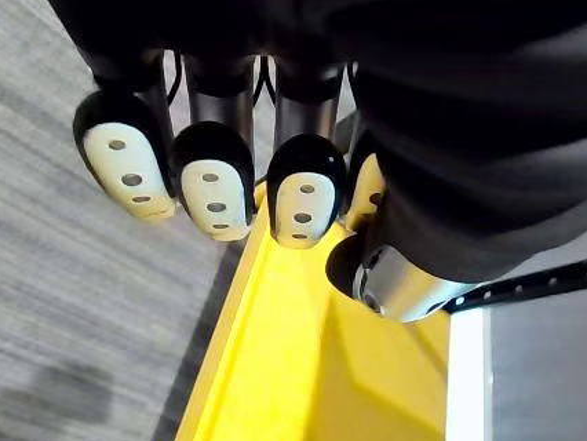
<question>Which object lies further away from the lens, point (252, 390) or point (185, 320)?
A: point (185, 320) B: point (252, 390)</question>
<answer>A</answer>
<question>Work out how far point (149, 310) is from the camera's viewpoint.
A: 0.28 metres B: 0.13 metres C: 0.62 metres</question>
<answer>C</answer>
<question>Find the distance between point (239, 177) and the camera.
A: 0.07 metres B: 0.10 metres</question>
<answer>B</answer>
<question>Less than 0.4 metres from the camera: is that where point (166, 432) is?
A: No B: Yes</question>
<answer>A</answer>
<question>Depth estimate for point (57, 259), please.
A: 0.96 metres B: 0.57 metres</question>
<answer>B</answer>
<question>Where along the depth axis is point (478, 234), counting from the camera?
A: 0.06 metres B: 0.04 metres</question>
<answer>A</answer>
